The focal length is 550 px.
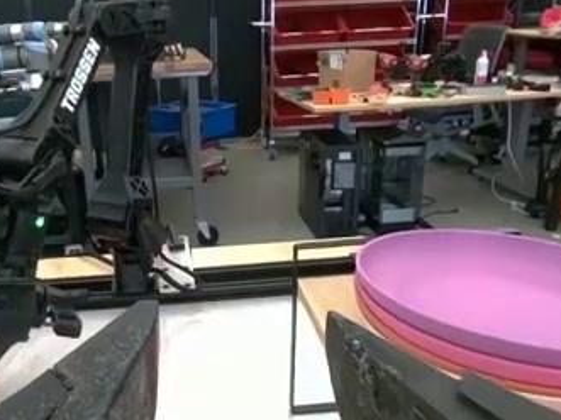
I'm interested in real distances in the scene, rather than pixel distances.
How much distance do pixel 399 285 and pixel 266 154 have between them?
12.361 ft

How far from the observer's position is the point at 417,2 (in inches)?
160.95

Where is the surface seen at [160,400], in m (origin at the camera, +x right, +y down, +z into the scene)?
(-0.122, 0.193, 0.537)

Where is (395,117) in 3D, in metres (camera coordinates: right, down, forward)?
(0.626, -0.517, 3.263)

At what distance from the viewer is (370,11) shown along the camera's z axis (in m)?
4.07

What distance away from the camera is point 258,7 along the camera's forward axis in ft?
13.00

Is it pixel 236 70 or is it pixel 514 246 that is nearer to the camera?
pixel 514 246

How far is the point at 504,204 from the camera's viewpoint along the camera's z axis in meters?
3.28

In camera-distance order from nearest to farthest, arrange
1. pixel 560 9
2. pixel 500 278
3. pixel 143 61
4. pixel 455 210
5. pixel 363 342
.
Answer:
pixel 363 342 → pixel 500 278 → pixel 143 61 → pixel 455 210 → pixel 560 9

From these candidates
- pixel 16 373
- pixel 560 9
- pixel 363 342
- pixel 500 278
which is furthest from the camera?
pixel 560 9

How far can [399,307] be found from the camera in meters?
0.33

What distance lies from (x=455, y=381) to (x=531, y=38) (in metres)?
3.90

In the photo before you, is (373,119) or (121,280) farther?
(373,119)

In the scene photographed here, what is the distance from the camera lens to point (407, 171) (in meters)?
2.95

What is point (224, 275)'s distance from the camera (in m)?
0.77

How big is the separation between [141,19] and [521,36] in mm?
3414

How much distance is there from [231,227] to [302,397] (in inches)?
95.66

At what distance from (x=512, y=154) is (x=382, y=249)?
327.1 cm

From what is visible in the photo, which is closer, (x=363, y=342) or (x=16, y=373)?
(x=363, y=342)

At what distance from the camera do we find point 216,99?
13.482 ft

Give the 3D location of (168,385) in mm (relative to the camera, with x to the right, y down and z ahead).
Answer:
(-118, 184, 559)

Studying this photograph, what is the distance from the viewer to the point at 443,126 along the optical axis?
357.7 centimetres

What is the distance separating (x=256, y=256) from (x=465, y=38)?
313.3 cm
